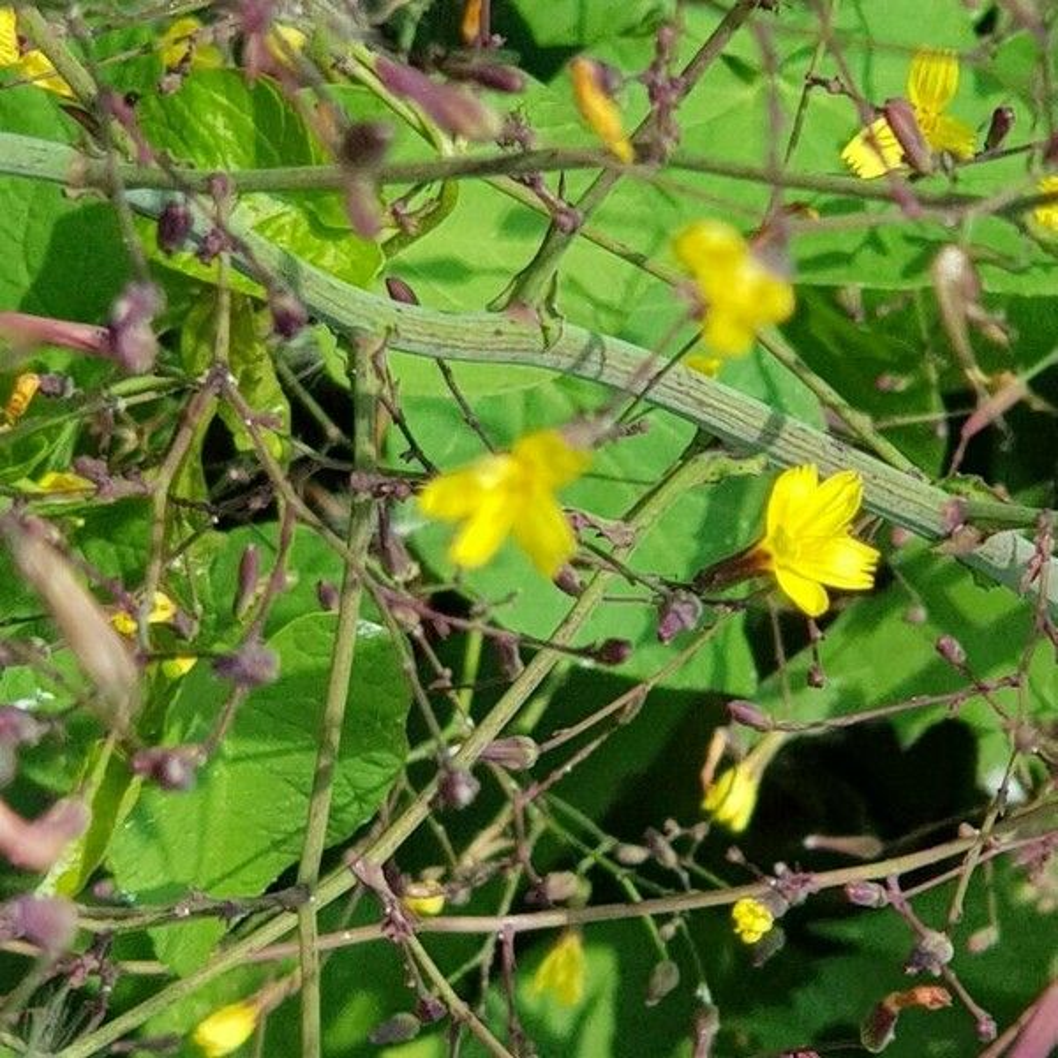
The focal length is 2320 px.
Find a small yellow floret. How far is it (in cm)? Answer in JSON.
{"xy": [510, 501], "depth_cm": 20.7}
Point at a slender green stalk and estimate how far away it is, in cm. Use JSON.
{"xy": [335, 692], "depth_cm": 24.2}
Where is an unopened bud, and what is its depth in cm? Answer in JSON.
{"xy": [908, 134], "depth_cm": 24.3}
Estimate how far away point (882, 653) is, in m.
0.347
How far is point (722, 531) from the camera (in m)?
0.340
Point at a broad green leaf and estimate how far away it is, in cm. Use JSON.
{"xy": [265, 776], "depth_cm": 30.7}
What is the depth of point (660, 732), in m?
0.355
